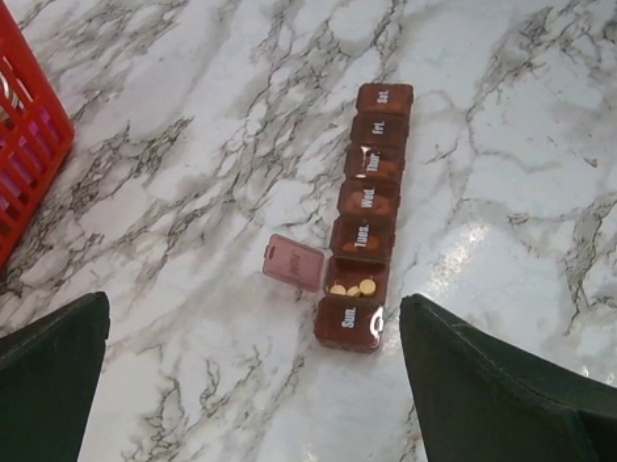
which is nearer, the spot at pixel 210,88 or the spot at pixel 32,389
(A) the spot at pixel 210,88
(B) the spot at pixel 32,389
(B) the spot at pixel 32,389

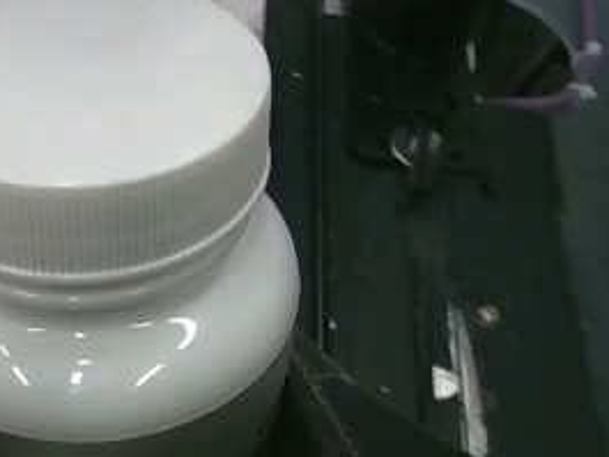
which is nearer, the spot at pixel 545,17 or the spot at pixel 554,421
(A) the spot at pixel 545,17
(B) the spot at pixel 554,421
(B) the spot at pixel 554,421

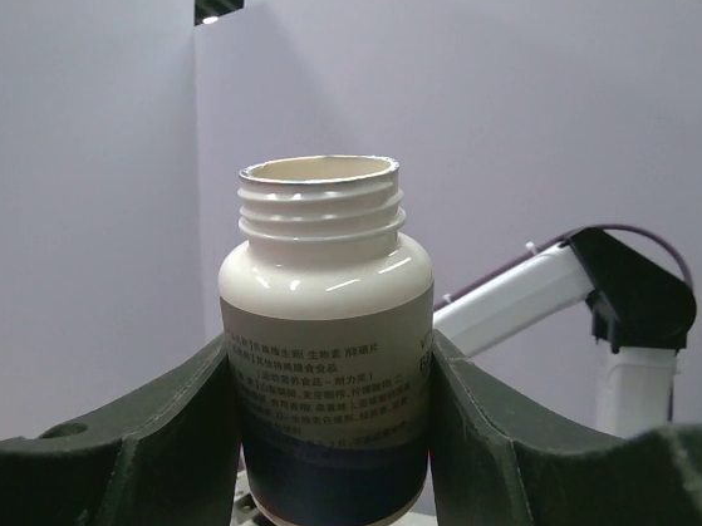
which is nearer, the spot at pixel 98,34 or the spot at pixel 392,212
(A) the spot at pixel 98,34
(B) the spot at pixel 392,212
(B) the spot at pixel 392,212

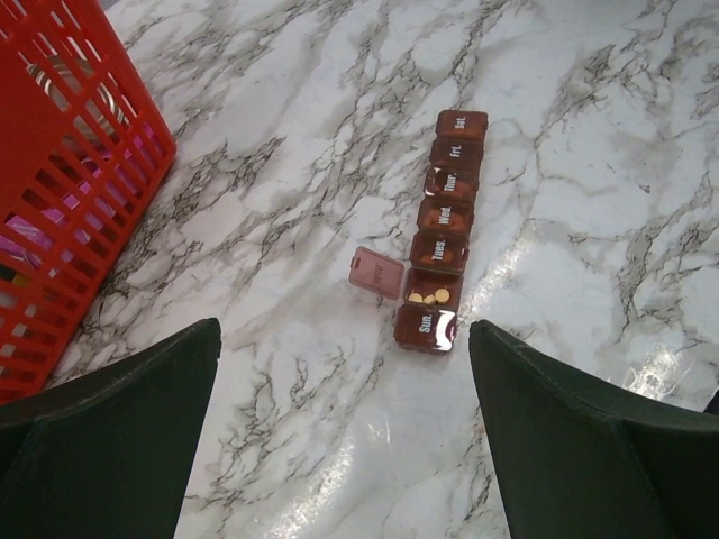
which is nearer, the spot at pixel 544,192 or the spot at pixel 669,371
(A) the spot at pixel 544,192
(B) the spot at pixel 669,371
(B) the spot at pixel 669,371

